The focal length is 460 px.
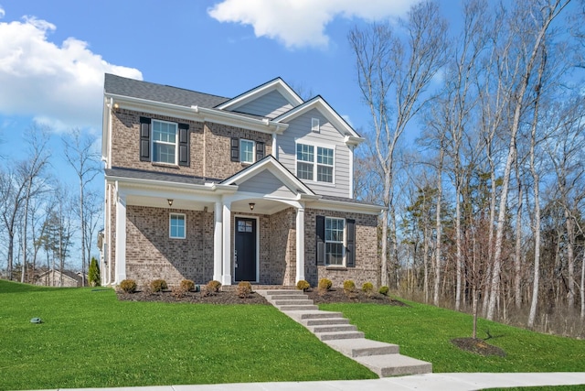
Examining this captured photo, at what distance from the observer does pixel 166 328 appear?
30.5 ft

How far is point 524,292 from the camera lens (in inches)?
1041

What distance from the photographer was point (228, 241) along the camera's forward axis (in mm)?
14242

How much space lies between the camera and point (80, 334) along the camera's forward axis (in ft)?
28.1

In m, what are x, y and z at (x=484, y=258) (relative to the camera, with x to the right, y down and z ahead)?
(4.67, 1.53, 11.21)

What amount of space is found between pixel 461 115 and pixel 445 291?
37.3ft

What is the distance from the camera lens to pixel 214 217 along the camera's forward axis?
1509 centimetres

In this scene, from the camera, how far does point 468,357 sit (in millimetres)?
9461

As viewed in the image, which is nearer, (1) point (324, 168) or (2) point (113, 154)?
(2) point (113, 154)

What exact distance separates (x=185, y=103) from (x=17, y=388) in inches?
450

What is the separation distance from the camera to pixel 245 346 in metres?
8.47

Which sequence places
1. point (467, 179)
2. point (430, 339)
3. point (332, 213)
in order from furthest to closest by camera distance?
point (467, 179), point (332, 213), point (430, 339)

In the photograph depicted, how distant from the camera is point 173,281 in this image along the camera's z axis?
586 inches

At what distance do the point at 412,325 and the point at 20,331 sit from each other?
29.0 ft

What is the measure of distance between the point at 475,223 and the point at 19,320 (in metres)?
11.4

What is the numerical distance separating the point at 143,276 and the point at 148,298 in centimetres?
239

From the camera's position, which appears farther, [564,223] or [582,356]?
[564,223]

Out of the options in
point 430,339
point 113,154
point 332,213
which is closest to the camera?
point 430,339

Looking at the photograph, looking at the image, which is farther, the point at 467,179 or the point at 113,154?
the point at 467,179

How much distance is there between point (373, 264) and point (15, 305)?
38.5 feet

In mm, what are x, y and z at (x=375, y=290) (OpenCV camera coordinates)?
(2940, 3378, 16406)

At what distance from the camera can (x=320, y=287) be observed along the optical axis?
14672 millimetres

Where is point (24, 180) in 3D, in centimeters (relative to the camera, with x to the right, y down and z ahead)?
(-1996, -109, 3434)
